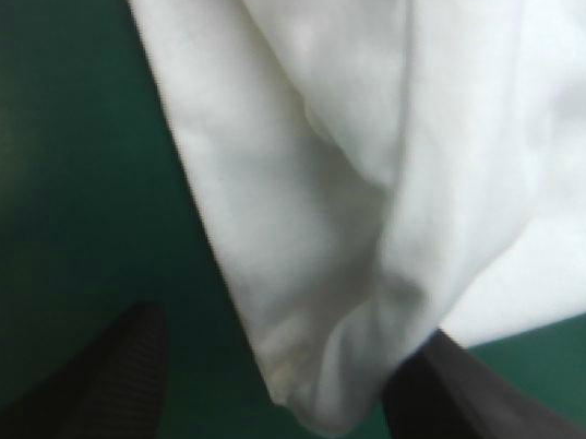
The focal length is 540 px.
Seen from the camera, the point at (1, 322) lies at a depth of 12.4cm.
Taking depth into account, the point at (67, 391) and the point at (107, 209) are 4.8cm apart.
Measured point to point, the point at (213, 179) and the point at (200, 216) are 1.0cm apart.
